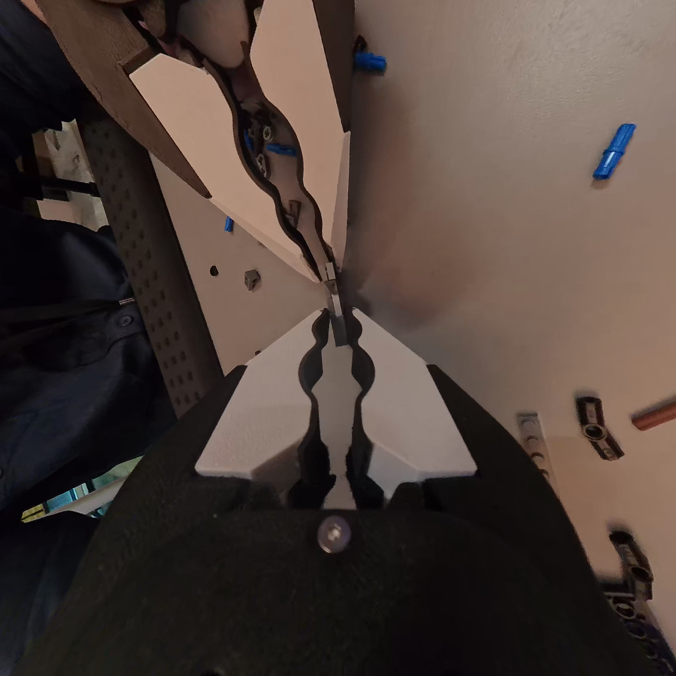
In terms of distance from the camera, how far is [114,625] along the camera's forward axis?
4.0 centimetres

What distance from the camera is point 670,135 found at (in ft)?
0.296

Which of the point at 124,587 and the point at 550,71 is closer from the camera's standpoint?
the point at 124,587

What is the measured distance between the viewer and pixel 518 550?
51 millimetres

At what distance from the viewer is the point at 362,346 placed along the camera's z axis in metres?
0.103

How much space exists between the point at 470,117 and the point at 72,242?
0.432 m

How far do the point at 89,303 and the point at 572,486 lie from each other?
43.7cm

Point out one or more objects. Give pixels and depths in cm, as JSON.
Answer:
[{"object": "table", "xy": [512, 256], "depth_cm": 12.2}]

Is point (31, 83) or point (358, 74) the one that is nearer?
point (358, 74)

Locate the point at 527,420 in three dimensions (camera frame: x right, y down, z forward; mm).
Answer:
(85, 37, 127)

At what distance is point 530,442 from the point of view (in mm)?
128

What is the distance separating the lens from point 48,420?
0.941 feet

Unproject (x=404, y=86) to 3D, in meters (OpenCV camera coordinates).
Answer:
(0.031, -0.119, 0.134)

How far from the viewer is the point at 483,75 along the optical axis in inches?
4.54

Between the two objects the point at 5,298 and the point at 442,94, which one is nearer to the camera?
the point at 442,94

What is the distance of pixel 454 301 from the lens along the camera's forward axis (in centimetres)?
14.0

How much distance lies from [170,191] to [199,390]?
19.6 centimetres
